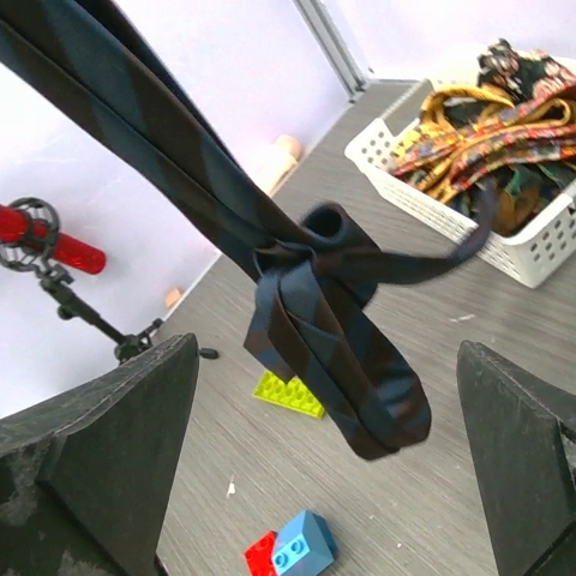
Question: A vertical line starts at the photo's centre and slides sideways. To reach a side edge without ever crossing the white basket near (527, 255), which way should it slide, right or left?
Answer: left

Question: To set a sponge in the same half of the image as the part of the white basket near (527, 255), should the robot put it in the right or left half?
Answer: right

